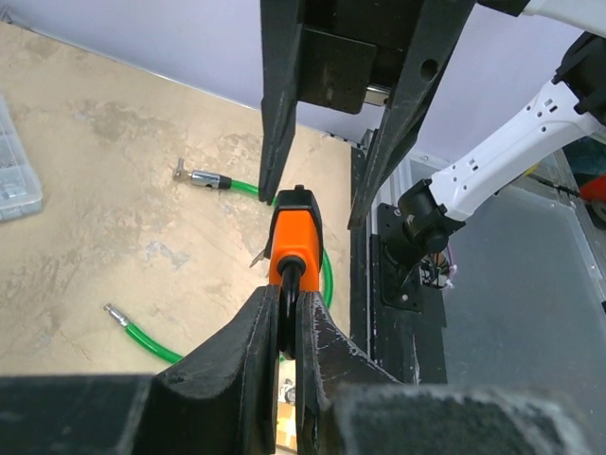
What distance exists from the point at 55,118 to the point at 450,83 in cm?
65.7

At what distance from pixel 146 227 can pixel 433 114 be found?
57.5 cm

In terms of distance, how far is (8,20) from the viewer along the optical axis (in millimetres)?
698

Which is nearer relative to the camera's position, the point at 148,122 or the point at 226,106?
the point at 148,122

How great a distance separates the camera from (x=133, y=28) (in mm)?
723

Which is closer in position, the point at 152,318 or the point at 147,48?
the point at 152,318

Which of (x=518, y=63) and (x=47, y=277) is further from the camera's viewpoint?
(x=518, y=63)

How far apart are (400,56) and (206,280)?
16.21 inches

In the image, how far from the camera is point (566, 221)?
92.1 cm

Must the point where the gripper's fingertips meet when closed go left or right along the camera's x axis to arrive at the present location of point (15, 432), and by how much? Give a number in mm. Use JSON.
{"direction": "left", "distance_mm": 18}

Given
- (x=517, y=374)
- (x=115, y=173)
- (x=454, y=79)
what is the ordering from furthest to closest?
(x=454, y=79) > (x=517, y=374) > (x=115, y=173)

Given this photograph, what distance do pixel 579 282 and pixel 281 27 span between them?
869mm

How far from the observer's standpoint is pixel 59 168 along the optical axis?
55.2 cm

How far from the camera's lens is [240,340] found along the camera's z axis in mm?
92

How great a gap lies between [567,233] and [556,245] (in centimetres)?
7.2

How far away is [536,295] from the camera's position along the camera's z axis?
73.7cm

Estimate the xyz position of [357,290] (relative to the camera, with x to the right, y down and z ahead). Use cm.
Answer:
(8.2, 9.5, 61.3)

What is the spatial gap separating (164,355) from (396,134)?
1.241 feet

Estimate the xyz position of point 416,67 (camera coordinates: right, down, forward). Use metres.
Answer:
(0.051, -0.071, 0.181)

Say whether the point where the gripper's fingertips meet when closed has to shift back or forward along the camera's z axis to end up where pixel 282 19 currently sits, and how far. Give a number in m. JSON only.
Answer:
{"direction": "forward", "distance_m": 0.036}

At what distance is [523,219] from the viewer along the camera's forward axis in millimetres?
862

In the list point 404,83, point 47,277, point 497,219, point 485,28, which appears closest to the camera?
point 404,83

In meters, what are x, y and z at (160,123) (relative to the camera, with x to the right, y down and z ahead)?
(-0.230, -0.167, 0.664)

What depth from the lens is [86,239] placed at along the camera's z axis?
1.672 ft

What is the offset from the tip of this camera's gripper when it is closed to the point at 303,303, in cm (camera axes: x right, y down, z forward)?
(0.4, -0.3, -2.8)

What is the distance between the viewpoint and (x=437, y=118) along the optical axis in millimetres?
804

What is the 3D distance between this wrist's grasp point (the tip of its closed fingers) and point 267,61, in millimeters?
113
